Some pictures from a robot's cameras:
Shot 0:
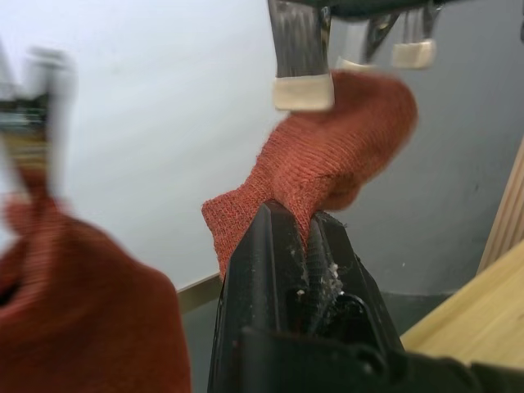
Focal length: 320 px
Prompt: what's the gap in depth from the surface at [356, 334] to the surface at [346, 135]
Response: roughly 34 millimetres

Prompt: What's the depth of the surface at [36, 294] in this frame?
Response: roughly 100 millimetres

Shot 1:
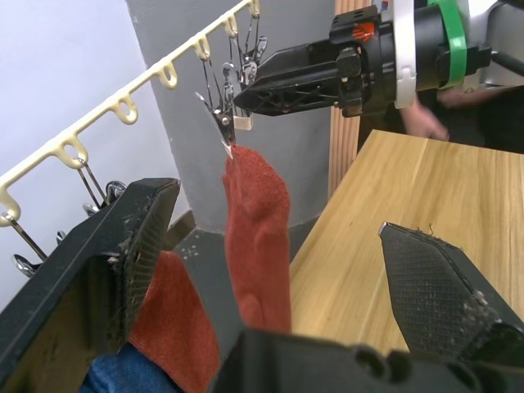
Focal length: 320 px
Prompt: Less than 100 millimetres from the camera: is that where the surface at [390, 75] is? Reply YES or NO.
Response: NO

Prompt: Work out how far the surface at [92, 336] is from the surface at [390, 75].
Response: roughly 190 millimetres

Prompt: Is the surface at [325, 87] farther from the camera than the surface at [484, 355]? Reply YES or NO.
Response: YES

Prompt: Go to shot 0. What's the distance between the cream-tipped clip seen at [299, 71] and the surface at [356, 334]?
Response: roughly 78 millimetres

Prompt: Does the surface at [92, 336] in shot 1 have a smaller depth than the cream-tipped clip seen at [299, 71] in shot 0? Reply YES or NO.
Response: YES

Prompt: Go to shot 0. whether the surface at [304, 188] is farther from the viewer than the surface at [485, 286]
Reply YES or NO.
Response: NO

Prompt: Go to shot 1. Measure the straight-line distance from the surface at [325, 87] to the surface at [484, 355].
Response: roughly 160 millimetres

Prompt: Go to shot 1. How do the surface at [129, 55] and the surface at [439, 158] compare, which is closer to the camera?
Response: the surface at [439, 158]

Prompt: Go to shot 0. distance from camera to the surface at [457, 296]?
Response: roughly 277 millimetres

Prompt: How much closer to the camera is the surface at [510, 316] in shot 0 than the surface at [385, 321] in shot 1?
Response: 81 millimetres

